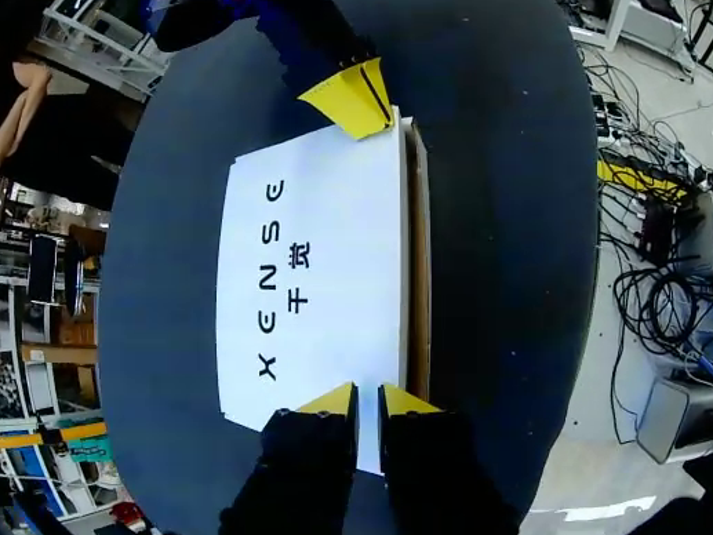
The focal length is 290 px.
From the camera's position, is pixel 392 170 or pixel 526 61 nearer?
pixel 392 170

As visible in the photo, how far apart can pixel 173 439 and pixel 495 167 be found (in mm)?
438

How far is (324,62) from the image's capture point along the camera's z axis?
98 mm

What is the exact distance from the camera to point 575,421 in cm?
59.6

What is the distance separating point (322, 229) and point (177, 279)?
21.6cm

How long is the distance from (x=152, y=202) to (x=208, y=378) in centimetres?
25.3

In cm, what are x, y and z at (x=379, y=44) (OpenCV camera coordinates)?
(1.9, -20.5, 20.9)

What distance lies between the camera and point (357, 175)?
146 millimetres

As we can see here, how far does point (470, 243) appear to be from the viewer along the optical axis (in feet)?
0.55

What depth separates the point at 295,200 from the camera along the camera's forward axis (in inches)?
6.39

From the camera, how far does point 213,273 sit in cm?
24.8

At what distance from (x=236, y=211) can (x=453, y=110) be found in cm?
16.8

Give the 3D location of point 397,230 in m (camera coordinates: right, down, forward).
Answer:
(0.018, -0.016, 0.127)

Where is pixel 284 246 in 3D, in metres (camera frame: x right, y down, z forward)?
(-0.041, -0.012, 0.164)

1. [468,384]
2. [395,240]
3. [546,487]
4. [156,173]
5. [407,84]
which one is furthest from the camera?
[546,487]

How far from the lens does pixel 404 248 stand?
0.13 meters

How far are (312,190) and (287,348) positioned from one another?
0.09 m

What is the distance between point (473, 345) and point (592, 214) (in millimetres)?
116

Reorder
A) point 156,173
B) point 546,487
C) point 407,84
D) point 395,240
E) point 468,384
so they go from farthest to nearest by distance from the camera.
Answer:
1. point 546,487
2. point 156,173
3. point 407,84
4. point 468,384
5. point 395,240

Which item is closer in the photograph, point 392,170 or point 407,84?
point 392,170

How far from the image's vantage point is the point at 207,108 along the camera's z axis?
29.8 cm

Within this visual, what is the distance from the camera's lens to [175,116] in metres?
0.34
